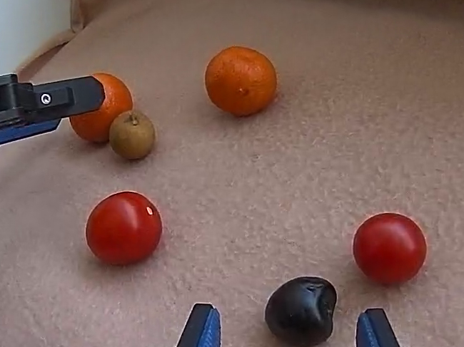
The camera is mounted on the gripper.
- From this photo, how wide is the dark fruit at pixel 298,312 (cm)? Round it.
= 2
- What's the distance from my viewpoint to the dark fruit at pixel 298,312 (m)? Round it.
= 0.13
